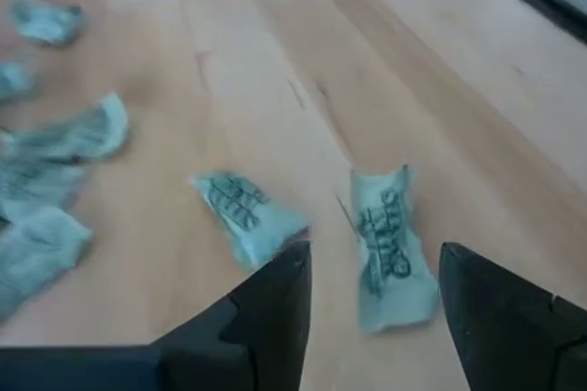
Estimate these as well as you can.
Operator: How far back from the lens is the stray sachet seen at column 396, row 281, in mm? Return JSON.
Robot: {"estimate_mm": 139}
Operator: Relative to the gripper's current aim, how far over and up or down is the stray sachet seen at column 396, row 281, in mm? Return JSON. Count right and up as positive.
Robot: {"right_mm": 9, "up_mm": -21}
